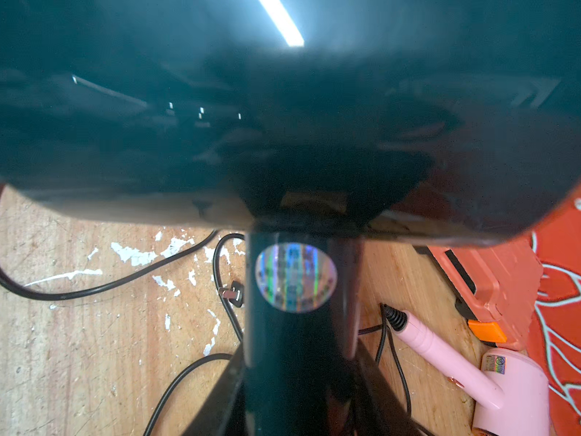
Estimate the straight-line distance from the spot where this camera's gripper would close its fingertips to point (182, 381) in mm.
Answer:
190

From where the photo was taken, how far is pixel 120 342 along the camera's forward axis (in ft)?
0.721

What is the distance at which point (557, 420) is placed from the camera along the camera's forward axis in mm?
427

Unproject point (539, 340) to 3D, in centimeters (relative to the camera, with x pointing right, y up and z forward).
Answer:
(46.9, -21.4, 44.2)

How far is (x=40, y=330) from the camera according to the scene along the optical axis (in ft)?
0.668

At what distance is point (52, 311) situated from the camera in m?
0.209

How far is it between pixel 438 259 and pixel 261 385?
0.368m

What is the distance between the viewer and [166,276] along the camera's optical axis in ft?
0.805

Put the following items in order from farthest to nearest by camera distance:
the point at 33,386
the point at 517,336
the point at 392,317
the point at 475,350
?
the point at 475,350, the point at 517,336, the point at 392,317, the point at 33,386

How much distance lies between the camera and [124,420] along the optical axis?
0.684 ft

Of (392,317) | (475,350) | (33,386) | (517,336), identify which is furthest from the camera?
(475,350)

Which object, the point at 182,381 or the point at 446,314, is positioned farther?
the point at 446,314

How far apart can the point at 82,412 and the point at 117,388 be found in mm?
23

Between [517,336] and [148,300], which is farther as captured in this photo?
[517,336]

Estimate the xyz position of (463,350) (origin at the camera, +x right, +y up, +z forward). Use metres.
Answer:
(0.270, -0.192, 0.372)

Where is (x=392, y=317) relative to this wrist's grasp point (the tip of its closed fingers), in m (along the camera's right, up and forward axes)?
(0.129, -0.071, 0.219)

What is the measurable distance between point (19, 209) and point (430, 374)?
49.0 centimetres

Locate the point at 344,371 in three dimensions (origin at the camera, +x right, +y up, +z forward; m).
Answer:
(0.015, -0.040, 0.068)

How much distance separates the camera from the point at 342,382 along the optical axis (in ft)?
0.222

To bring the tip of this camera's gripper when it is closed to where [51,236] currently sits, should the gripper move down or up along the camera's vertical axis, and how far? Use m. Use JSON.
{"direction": "up", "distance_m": 0.034}

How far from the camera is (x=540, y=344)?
17.35 inches

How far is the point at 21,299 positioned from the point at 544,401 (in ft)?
1.893

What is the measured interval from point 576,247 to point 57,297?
2.269 ft

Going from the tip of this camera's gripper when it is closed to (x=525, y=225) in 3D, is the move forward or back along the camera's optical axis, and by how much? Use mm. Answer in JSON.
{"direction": "back", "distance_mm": 40}

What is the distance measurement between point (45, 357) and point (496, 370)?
51.4 centimetres

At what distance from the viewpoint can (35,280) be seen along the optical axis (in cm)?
21.0

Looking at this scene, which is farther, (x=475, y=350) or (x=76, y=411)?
(x=475, y=350)
